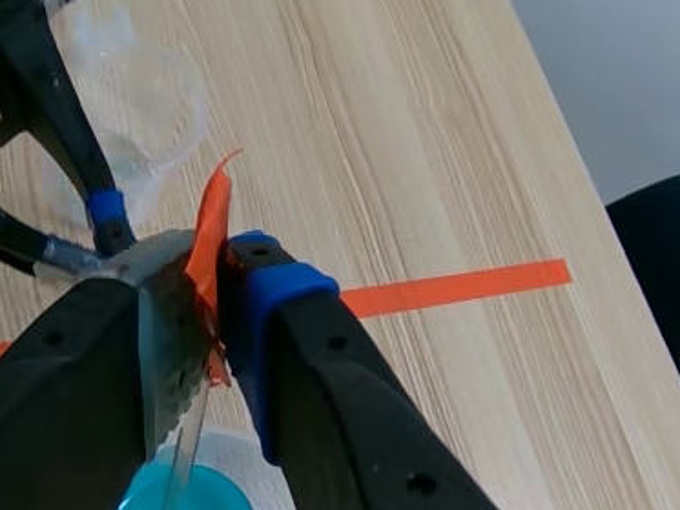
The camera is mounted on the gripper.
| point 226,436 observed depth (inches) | 15.9 |
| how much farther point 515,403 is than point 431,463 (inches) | 16.5 |
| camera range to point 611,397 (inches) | 20.5 |
